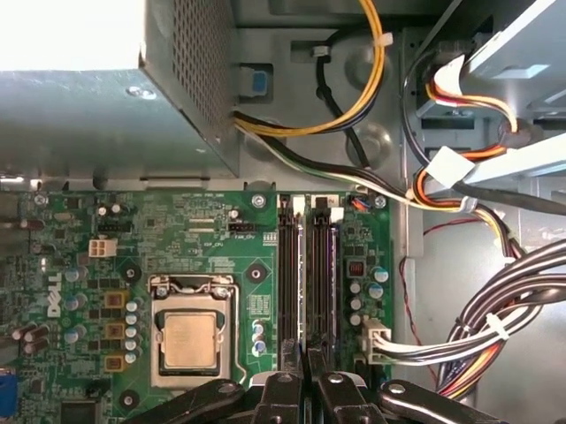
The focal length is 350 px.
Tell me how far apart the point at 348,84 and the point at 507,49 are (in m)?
0.103

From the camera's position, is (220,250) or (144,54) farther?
(220,250)

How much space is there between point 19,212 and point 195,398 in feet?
0.616

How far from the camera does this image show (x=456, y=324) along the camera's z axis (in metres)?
0.169

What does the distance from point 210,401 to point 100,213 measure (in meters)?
0.149

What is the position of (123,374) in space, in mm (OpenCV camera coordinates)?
(-94, 94, 207)

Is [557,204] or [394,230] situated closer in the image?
[557,204]

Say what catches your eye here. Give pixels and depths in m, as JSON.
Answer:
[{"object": "CPU", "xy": [187, 339], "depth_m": 0.202}]

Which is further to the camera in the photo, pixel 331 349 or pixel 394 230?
pixel 394 230

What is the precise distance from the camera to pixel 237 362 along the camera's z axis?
20.4 cm

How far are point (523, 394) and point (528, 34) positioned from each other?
0.725ft

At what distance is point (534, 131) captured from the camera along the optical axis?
138mm

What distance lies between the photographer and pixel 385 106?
225 millimetres

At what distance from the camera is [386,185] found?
203mm

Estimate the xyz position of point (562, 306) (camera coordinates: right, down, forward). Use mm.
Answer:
(185, 60, 229)

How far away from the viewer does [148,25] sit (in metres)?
0.072

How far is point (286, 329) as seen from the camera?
200mm

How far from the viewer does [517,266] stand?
0.156m
